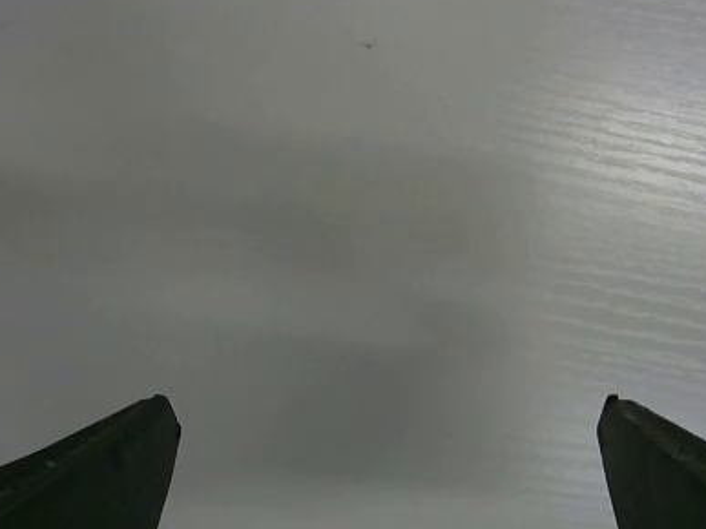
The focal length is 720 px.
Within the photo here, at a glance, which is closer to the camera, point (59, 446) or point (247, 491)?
point (59, 446)

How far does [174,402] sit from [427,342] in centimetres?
7.5

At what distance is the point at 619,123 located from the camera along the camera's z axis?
0.180 metres

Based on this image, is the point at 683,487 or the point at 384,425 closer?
the point at 683,487

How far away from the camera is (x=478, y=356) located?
196 millimetres

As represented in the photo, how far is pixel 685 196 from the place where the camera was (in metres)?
0.181

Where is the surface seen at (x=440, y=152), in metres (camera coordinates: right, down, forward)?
(0.023, -0.029, 0.186)

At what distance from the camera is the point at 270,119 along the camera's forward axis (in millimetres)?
189

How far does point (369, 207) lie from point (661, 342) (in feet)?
0.289

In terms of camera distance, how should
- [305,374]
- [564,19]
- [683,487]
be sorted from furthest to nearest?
[305,374], [564,19], [683,487]

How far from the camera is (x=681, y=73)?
0.576 feet

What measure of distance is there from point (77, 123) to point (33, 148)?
0.014m

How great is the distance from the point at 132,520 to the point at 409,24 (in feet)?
0.423

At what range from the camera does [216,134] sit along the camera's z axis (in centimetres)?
19.1

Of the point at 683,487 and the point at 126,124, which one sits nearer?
the point at 683,487

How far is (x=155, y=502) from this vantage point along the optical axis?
0.464 ft

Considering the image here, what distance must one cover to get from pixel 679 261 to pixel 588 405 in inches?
1.85

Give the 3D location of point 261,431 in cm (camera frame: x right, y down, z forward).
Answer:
(-2.6, 4.9, 20.7)

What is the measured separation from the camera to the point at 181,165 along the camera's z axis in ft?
0.635

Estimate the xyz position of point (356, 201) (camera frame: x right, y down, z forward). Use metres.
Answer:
(0.001, -0.016, 0.191)

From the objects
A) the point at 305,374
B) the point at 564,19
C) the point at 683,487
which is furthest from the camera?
the point at 305,374

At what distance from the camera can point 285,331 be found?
0.200 meters

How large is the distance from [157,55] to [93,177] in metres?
0.036
